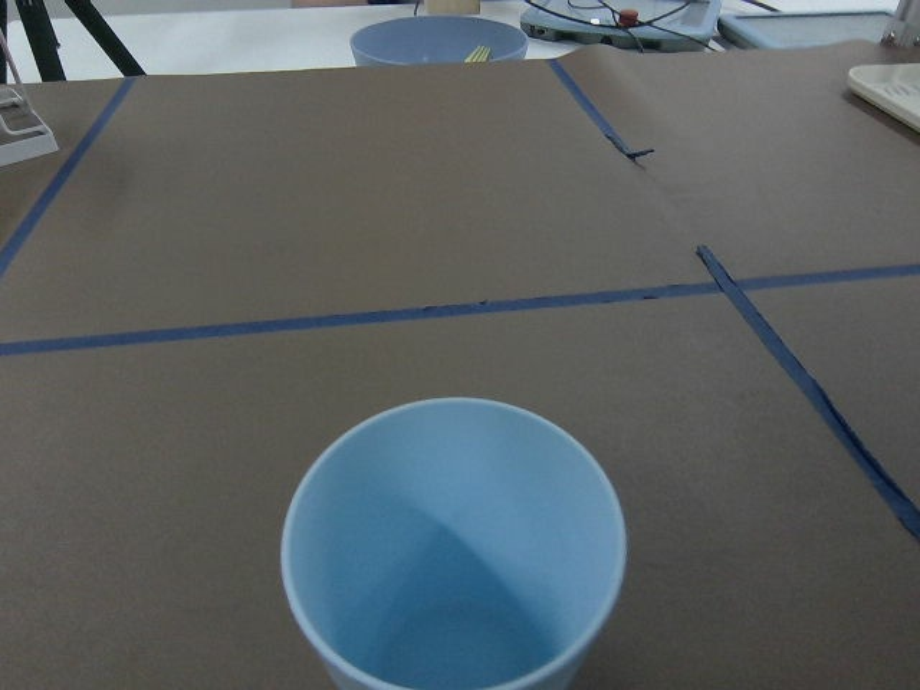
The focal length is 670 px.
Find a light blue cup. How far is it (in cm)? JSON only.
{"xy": [454, 538], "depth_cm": 20.0}
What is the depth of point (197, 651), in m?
0.212
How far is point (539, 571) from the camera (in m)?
0.194
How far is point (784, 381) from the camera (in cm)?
30.7
